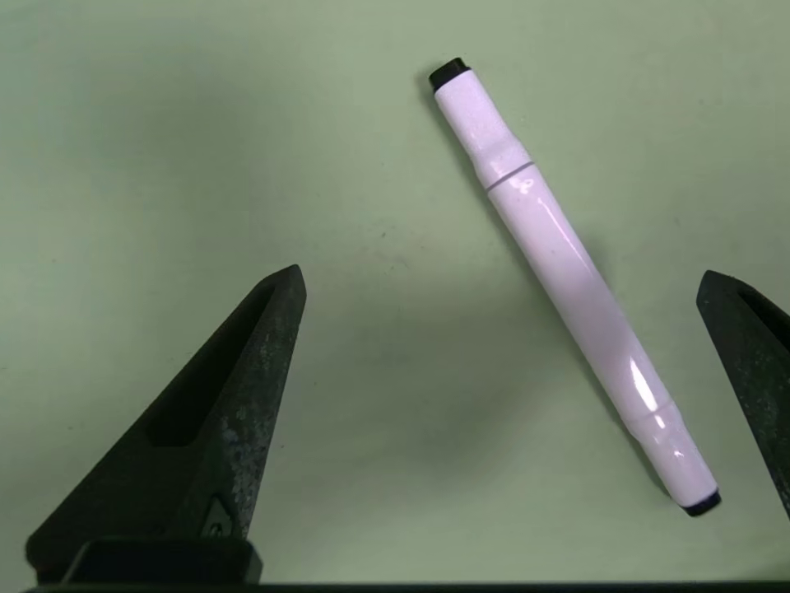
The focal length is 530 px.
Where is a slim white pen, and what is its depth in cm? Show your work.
Pixel: (566, 272)
Opposite edges: (443, 65), (708, 510)
Apparent span = sqrt((708 - 443)^2 + (510 - 65)^2) = 518 px
True span: about 15.0 cm
Depth = focal length * true span / apparent span = 530 * 15.0 / 518 = 15.3 cm
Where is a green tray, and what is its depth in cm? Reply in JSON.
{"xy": [139, 165], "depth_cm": 16.1}
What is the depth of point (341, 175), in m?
0.163
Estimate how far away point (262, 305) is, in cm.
10.5
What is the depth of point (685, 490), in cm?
15.5
